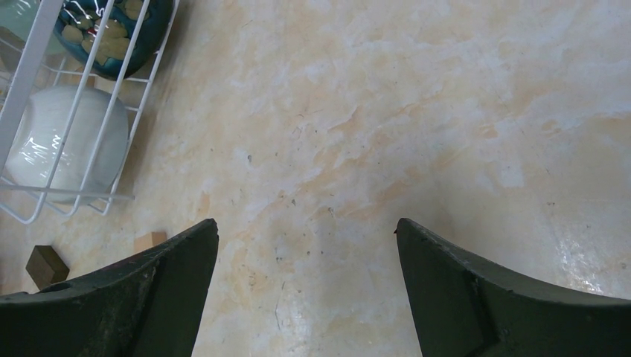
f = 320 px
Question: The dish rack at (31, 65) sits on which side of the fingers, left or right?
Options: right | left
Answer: left

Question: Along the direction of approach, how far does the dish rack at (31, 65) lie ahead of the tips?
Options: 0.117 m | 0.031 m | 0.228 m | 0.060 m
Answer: 0.117 m

